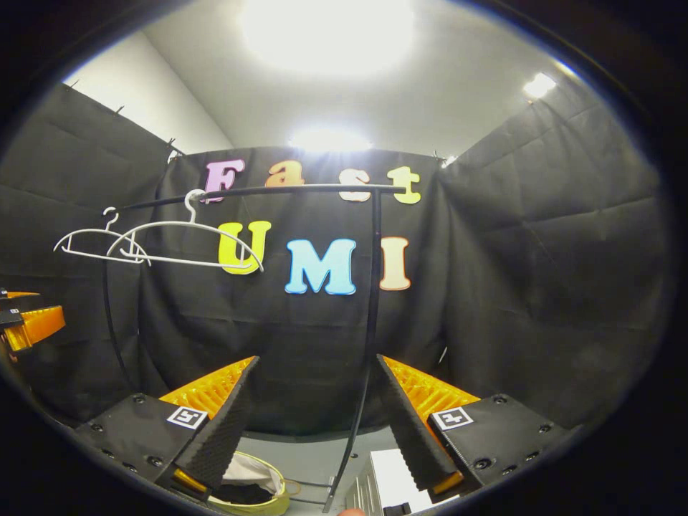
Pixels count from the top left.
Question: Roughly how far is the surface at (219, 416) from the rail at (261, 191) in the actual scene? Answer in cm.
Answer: I'd say 45.2 cm.

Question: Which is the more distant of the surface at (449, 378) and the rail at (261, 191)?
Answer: The surface at (449, 378) is more distant.

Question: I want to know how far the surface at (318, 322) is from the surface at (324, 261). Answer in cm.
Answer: They're about 33.4 cm apart.

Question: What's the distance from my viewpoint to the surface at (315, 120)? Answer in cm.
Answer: That's 238.6 cm.

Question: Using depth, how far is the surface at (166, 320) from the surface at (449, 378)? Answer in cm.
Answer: 147.3 cm

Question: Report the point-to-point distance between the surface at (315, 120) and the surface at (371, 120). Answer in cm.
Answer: 69.6 cm

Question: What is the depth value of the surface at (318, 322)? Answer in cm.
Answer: Around 102.5 cm.

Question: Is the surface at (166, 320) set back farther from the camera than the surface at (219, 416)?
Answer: yes

